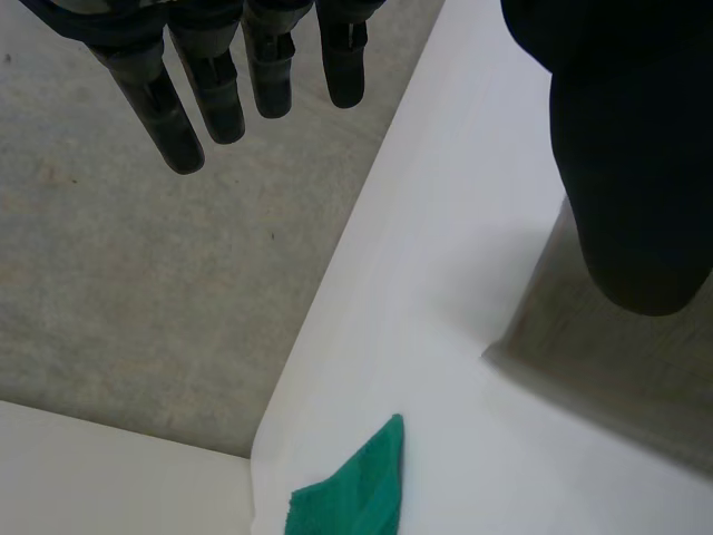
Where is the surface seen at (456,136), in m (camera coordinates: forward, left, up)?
(0.445, -0.101, 0.138)

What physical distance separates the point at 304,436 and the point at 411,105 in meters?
0.468

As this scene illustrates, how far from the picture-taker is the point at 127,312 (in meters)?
0.638

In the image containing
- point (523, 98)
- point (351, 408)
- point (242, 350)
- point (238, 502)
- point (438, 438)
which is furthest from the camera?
point (242, 350)

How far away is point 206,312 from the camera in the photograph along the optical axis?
2.201ft

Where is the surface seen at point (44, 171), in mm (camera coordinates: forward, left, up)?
(575, 417, 133)

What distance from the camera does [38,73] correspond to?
0.554 m

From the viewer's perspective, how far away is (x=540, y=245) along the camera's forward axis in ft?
0.898

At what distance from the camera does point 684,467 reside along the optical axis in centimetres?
16.1

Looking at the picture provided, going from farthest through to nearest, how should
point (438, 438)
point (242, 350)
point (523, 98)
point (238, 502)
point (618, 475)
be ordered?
point (242, 350)
point (238, 502)
point (523, 98)
point (438, 438)
point (618, 475)

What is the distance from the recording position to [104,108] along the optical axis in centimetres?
58.2

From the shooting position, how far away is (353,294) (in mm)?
546

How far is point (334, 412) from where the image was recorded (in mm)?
461

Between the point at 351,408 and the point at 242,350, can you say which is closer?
the point at 351,408

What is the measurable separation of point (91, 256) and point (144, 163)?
0.151 meters

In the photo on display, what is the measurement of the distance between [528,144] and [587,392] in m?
0.193

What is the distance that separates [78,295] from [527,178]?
60.8 centimetres

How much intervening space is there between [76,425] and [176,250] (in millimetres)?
286

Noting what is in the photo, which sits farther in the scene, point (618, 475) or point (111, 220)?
point (111, 220)

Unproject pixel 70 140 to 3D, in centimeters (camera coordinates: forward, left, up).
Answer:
(57.8, 38.3, 17.4)

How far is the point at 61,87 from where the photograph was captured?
564 millimetres

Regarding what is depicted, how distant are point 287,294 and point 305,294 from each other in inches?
1.14
